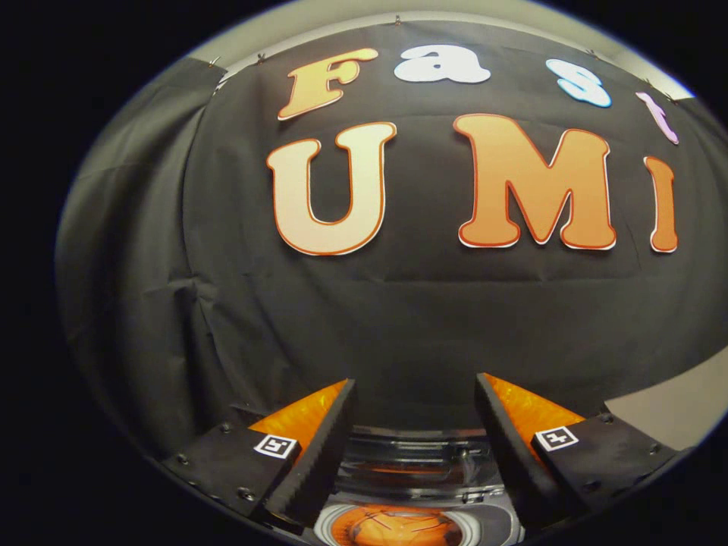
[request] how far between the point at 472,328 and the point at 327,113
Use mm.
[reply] 700 mm.
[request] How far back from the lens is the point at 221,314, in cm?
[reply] 69.0 cm.
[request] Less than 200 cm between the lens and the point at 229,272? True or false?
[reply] True.
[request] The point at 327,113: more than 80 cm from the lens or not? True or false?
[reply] False.
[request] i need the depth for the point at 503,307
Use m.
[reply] 0.452 m.
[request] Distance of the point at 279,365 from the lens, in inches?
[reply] 27.5 in.
